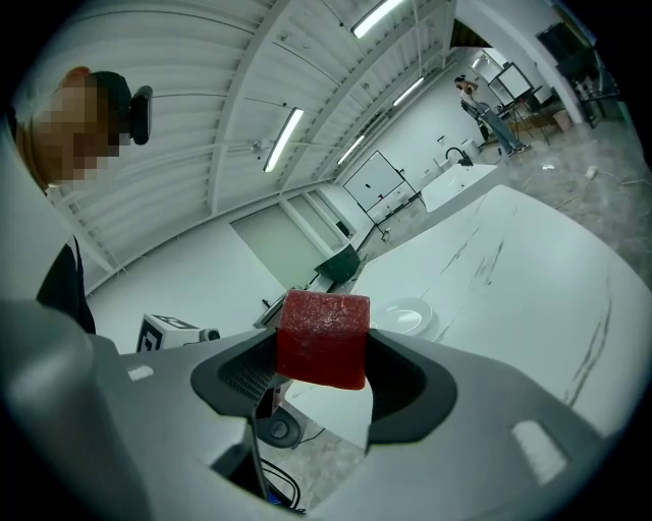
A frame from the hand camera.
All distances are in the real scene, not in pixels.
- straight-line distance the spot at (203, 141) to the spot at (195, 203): 1.1m
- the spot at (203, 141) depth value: 1.4m
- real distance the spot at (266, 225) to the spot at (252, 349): 3.8m
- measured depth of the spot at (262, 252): 3.2m
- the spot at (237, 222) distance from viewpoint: 3.1m
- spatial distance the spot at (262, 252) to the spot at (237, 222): 0.9m
